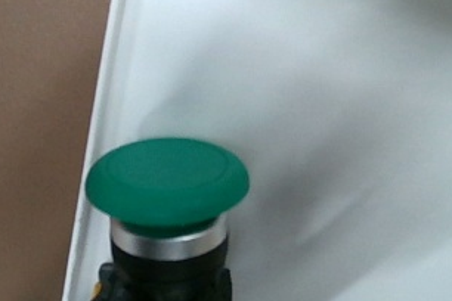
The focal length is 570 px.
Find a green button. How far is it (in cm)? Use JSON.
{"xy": [154, 183], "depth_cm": 13.5}
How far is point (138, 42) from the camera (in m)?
0.182
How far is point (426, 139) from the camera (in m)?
0.190
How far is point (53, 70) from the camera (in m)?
0.233
